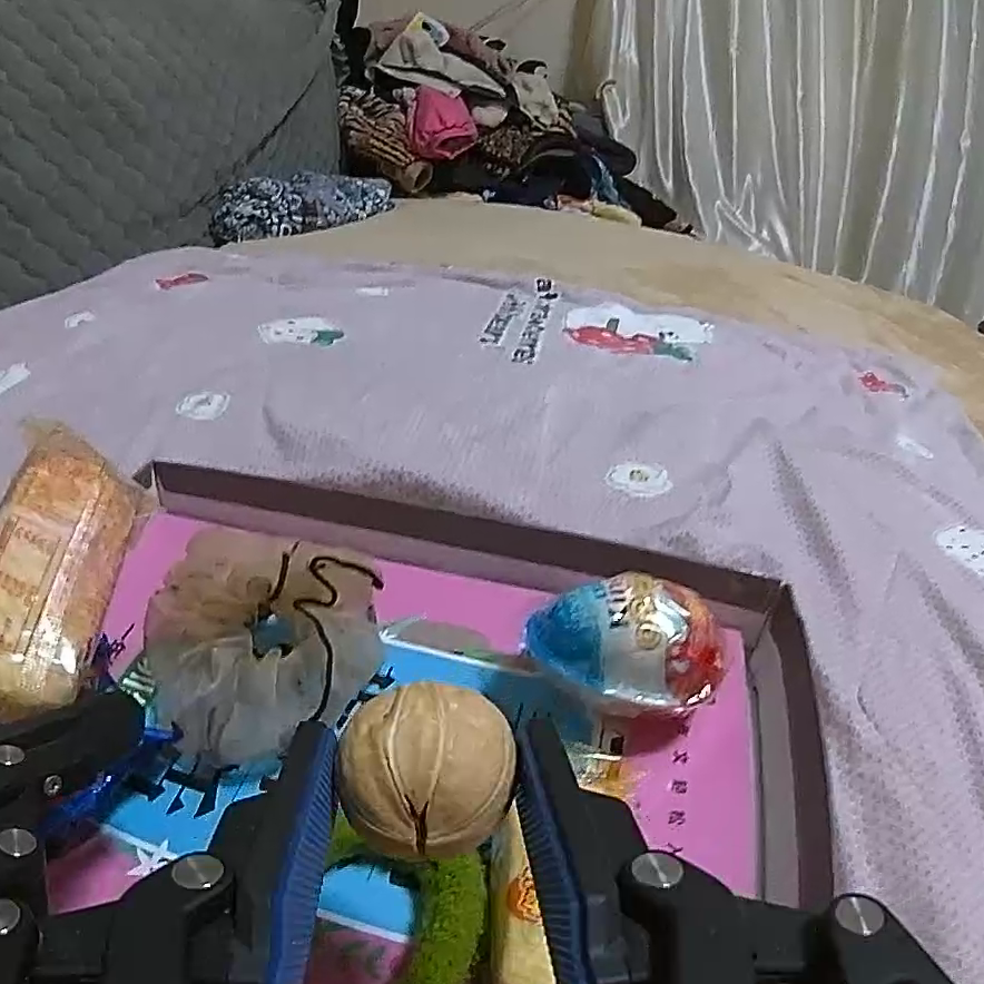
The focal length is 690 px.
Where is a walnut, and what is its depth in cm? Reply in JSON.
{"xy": [426, 767], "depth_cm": 10.7}
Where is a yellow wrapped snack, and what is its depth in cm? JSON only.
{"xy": [521, 945], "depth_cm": 14.8}
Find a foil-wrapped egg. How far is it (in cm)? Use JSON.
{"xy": [632, 645], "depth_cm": 21.3}
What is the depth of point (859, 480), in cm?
37.9
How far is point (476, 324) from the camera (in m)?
0.566
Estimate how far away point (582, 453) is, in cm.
38.1
